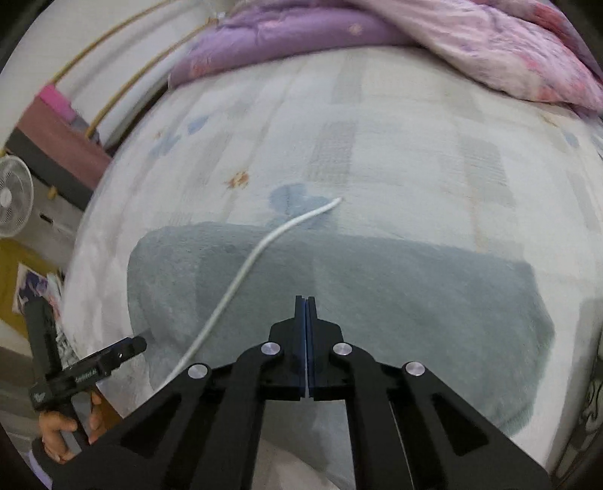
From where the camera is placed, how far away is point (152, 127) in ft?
1.75

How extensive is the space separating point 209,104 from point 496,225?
625 mm

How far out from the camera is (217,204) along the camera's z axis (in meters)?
0.30

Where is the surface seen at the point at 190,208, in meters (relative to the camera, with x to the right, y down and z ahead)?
(-0.166, -0.061, 0.316)

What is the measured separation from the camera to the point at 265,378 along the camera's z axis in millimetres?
68

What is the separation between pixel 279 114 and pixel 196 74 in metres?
0.53

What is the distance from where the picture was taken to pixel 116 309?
0.30 m

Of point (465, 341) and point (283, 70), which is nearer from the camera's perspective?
point (465, 341)

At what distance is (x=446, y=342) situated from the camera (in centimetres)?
15.0

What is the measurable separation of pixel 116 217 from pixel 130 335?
0.922ft

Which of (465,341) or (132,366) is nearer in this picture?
(465,341)

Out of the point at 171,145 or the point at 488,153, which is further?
the point at 171,145

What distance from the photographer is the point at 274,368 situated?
0.07 m

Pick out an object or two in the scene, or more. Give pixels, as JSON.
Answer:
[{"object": "white fan", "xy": [11, 196]}]

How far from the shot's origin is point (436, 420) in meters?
0.04

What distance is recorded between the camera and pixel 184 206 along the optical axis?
0.32 m

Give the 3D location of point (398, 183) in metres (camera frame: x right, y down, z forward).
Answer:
(0.107, -0.071, 0.229)

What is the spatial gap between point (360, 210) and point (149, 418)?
0.23m
